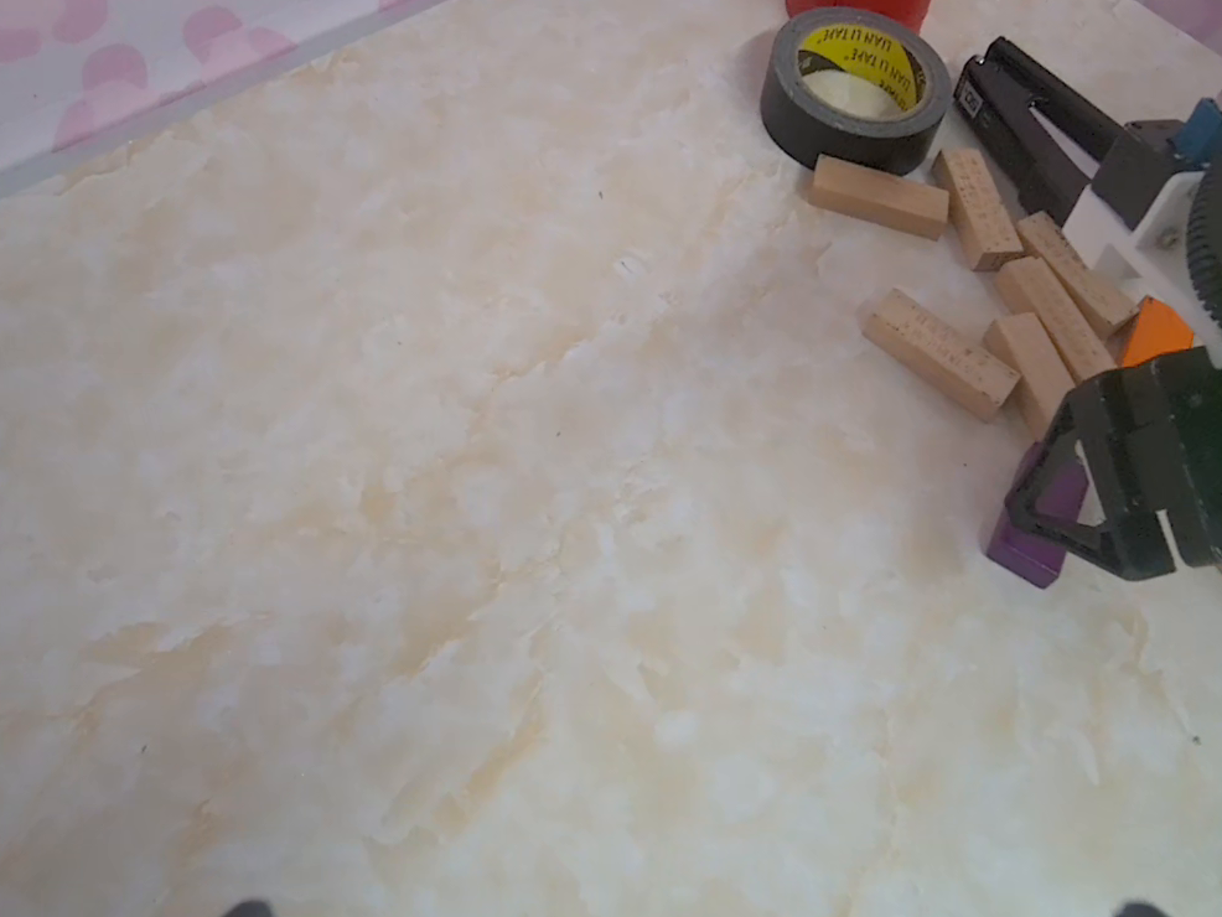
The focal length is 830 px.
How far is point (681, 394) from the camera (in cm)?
39.0
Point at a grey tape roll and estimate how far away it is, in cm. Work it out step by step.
Location: (845, 51)
Endpoints: (768, 73), (943, 113)
Span in pixels = √((943 − 768)² + (113 − 73)²) = 180 px
Real span ≈ 9.9 cm
Depth = focal length × real span ÷ span in pixels = 830 × 9.9 ÷ 180 = 45.6 cm
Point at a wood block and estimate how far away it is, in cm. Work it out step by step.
Location: (911, 335)
Endpoints: (875, 308), (1005, 401)
Span in pixels = √((1005 − 875)² + (401 − 308)²) = 160 px
Real span ≈ 7.5 cm
Depth = focal length × real span ÷ span in pixels = 830 × 7.5 ÷ 160 = 38.9 cm
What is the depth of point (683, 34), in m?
0.52
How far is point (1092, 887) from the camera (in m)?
0.31
